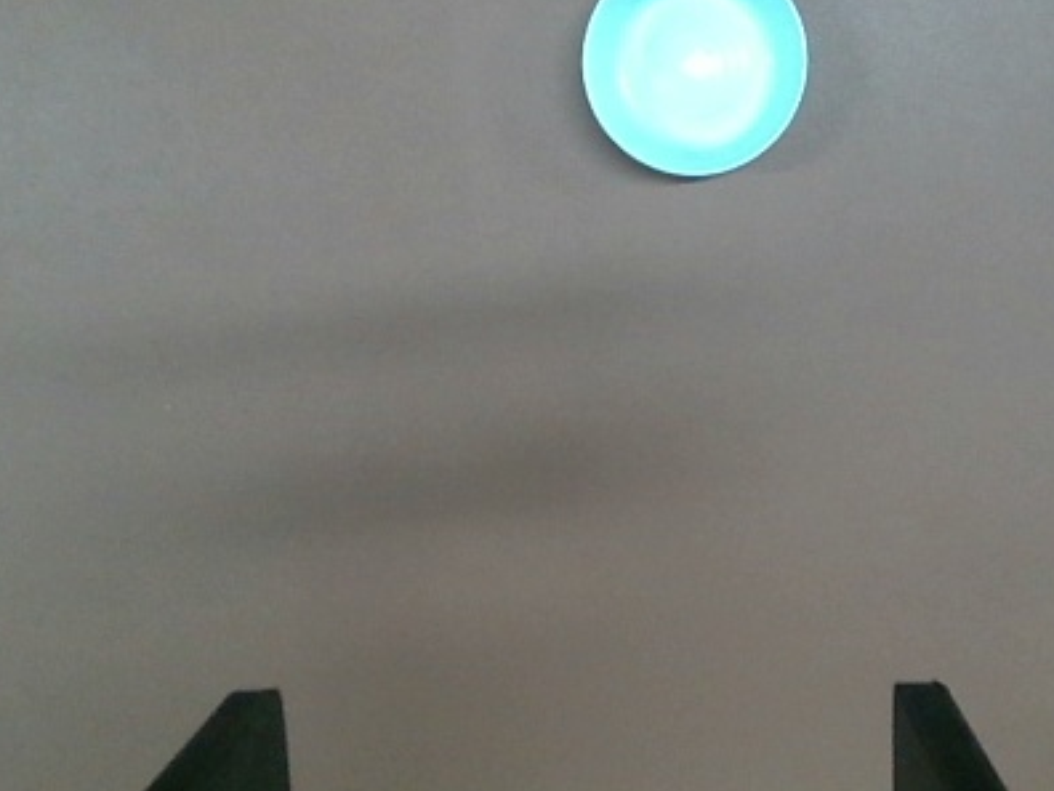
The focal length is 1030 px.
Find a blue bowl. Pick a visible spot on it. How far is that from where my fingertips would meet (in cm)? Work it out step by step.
Where the fingertips would meet: pixel (591, 701), depth ≈ 16.4 cm
Blue bowl: pixel (696, 35), depth ≈ 58.5 cm
Ahead = object depth - fingertip depth = 58.5 - 16.4 = 42.1 cm
Right of the fingertips ≈ 3.2 cm
Down from the fingertips ≈ -22.5 cm
Distance = √(ahead² + right² + down²) = √(42.1² + 3.2² + (-22.5)²) = 47.8 cm
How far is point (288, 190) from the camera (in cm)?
61.3
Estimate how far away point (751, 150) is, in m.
0.577
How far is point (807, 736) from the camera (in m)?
0.660
